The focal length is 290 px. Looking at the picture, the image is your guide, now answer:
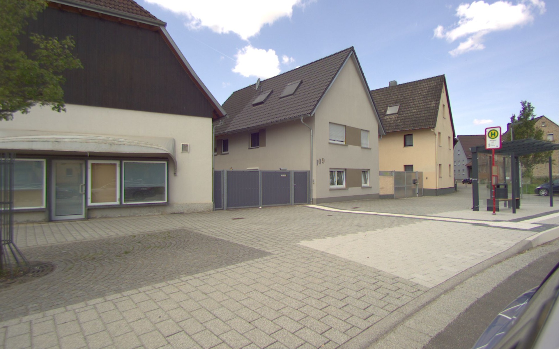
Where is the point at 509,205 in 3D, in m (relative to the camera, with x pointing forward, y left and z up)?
(13.14, -10.61, -1.48)

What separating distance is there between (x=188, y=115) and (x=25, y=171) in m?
5.73

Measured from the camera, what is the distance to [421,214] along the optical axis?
34.1ft

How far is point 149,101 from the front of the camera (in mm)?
11418

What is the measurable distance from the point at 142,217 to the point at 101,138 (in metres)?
3.07

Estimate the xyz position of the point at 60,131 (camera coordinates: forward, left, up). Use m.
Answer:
(10.06, 7.47, 1.35)

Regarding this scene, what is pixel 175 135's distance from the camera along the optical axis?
11906 millimetres

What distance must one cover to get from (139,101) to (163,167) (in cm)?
265

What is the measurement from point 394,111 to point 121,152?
24.1 meters

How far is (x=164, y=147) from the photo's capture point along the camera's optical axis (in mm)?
11157

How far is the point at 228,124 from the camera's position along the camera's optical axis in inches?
821

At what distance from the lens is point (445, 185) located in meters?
24.9

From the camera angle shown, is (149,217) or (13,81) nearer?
(13,81)

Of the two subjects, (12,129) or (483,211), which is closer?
(12,129)

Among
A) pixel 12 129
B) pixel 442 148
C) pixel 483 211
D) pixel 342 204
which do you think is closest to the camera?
pixel 12 129

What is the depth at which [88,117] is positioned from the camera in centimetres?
1044

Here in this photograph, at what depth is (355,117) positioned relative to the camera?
18.2 metres

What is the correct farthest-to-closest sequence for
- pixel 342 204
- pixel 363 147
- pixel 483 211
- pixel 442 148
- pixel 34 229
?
1. pixel 442 148
2. pixel 363 147
3. pixel 342 204
4. pixel 483 211
5. pixel 34 229

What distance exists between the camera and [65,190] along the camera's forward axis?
33.9 ft

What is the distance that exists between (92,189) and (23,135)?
259cm

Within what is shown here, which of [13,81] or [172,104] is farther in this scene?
[172,104]

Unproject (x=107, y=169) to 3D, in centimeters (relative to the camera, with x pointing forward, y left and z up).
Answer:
(1068, 623, 6)

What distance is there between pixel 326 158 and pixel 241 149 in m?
6.65
